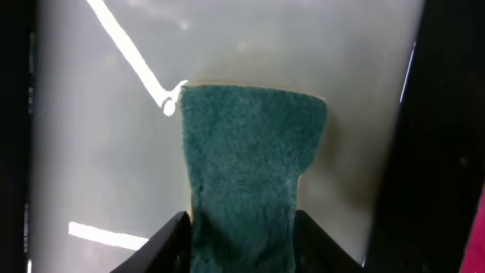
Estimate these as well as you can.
The sideways and vertical offset from the gripper's axis to the green sponge is 0.5cm to the right and 3.7cm up.
Measured along the approach axis, the fingertips are short of the green sponge by 1.0cm.
